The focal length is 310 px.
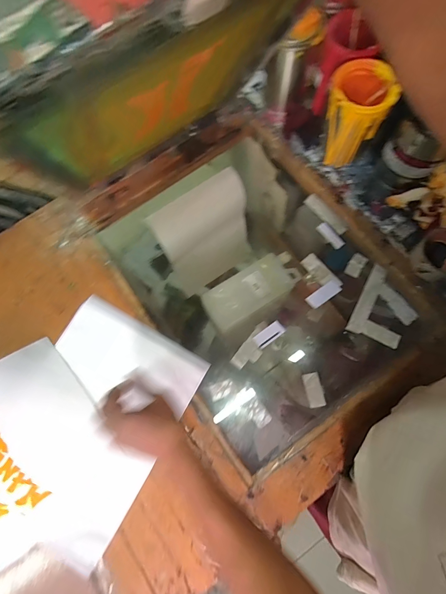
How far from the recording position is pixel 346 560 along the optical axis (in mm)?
455

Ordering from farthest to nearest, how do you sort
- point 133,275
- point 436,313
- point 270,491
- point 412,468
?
point 133,275, point 436,313, point 270,491, point 412,468

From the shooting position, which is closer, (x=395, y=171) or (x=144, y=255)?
(x=395, y=171)

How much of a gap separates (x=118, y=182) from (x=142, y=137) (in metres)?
0.171

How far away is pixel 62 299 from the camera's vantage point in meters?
0.592

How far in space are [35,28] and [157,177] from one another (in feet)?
1.709

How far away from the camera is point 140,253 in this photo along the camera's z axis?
3.873ft

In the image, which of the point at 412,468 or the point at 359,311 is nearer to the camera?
the point at 412,468

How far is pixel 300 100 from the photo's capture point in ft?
2.149

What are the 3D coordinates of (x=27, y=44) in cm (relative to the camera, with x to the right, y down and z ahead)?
(-10.7, -13.9, 16.9)

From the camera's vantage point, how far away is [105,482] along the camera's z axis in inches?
20.05

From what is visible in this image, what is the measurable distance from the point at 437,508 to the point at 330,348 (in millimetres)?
322

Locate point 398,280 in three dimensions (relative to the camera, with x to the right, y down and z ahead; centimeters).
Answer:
(32.7, -3.1, 57.3)

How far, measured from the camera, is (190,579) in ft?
1.524

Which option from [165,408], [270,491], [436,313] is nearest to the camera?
[165,408]

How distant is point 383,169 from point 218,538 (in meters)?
0.654

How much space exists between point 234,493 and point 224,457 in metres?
0.054

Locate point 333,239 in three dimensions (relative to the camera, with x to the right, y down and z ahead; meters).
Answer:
(0.213, -0.111, 0.594)

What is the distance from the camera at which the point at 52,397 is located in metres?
0.530

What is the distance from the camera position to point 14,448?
497 millimetres

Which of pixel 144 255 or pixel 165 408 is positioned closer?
pixel 165 408

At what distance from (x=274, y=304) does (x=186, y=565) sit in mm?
473

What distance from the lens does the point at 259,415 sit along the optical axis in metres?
0.527
